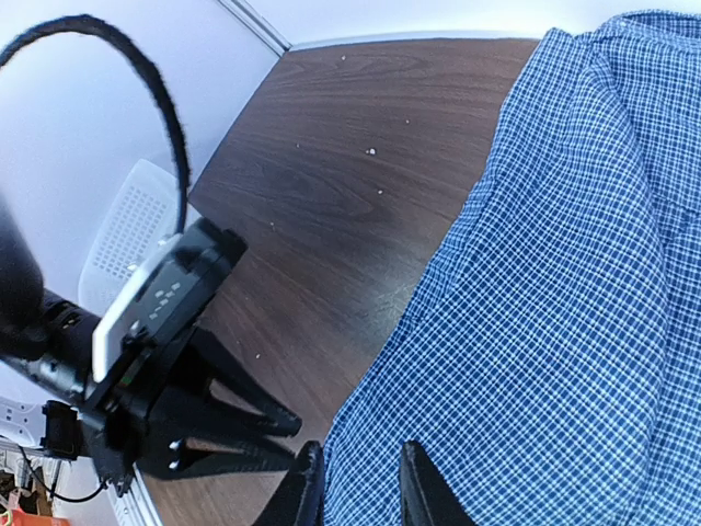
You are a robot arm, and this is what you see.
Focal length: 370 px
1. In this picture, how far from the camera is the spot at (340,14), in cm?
48.1 cm
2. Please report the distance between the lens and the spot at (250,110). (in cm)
58.7 cm
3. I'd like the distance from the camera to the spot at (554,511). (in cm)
14.8 cm
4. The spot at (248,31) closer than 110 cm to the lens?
yes
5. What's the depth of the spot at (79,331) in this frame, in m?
0.159 m
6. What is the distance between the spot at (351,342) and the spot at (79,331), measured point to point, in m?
0.204 m
